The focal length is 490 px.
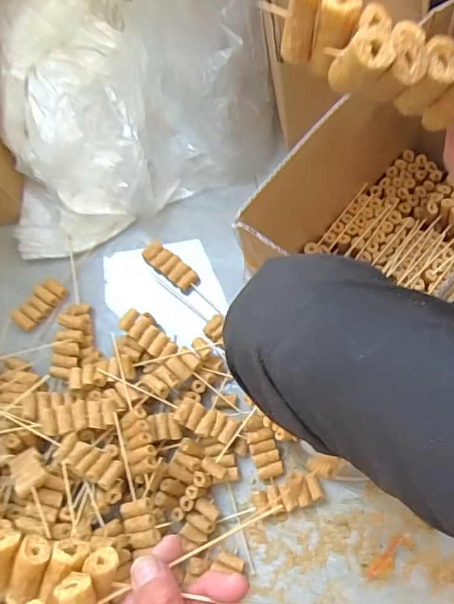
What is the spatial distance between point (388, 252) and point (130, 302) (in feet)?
3.14

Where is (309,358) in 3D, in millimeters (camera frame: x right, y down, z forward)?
(51, 35, 287)

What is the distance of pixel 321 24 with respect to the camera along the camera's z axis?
0.850 feet

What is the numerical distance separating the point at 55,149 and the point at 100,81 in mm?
127

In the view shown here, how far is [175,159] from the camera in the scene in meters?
0.95

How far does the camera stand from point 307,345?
28.8cm

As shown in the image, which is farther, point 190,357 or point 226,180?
point 226,180

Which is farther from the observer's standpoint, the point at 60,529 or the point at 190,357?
the point at 190,357

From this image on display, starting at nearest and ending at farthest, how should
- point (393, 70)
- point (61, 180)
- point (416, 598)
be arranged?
1. point (393, 70)
2. point (416, 598)
3. point (61, 180)

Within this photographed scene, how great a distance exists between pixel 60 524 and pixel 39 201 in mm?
513

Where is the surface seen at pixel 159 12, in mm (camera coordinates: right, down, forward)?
(-88, -412, 763)

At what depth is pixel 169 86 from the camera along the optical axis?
838 millimetres

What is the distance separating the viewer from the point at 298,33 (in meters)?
0.27

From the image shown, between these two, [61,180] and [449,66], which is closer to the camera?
[449,66]

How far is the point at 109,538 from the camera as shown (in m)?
0.60

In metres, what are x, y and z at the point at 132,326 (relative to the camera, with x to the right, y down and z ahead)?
(-0.134, 0.041, 0.759)

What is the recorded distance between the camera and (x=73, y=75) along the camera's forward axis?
2.781 ft

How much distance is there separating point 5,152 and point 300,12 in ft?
2.26

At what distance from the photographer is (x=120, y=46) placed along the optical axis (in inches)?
34.74

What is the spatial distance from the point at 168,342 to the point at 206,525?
0.27 metres

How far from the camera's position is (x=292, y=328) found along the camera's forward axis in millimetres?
292

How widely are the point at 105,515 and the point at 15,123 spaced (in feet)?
1.98

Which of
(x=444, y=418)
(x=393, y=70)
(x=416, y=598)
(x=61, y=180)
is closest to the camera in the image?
(x=393, y=70)
